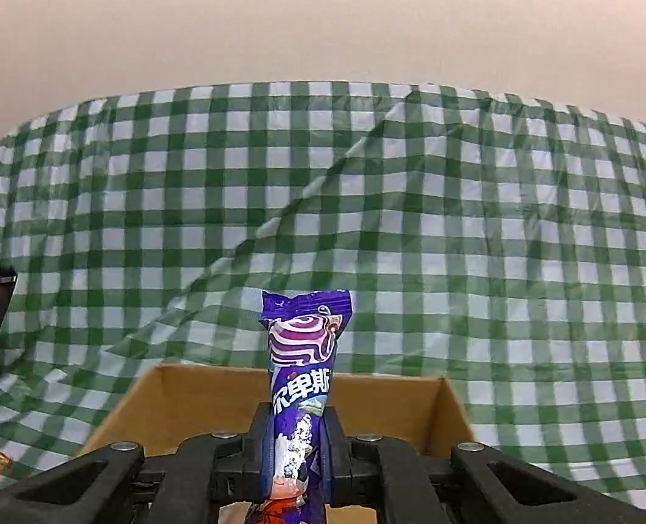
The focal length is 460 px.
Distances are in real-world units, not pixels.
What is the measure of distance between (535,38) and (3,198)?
1.00m

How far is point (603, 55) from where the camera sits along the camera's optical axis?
0.77 meters

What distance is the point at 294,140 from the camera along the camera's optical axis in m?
0.65

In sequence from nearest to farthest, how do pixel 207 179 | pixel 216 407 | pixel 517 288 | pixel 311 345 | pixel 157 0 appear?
pixel 311 345 → pixel 216 407 → pixel 517 288 → pixel 207 179 → pixel 157 0

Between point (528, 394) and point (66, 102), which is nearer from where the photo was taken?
point (528, 394)

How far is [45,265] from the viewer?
23.93 inches

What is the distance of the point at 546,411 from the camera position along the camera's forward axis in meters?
0.51

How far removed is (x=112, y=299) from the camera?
2.068ft

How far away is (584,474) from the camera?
1.389ft

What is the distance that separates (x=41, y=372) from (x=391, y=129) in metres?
0.63

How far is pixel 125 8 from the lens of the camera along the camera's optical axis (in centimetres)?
74.4

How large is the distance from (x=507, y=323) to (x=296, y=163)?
1.208 ft

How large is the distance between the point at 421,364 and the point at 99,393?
0.41 m

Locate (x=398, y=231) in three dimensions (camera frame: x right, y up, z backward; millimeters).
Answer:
(104, 42, -631)

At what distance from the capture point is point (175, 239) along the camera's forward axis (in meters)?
0.64

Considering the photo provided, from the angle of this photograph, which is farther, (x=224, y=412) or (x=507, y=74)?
(x=507, y=74)

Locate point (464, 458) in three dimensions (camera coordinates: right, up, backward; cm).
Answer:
(2.8, -3.8, -8.1)

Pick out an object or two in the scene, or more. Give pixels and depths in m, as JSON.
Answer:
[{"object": "purple candy pack", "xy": [303, 370], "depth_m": 0.141}, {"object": "green-and-white checked cloth", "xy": [487, 241], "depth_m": 0.618}]
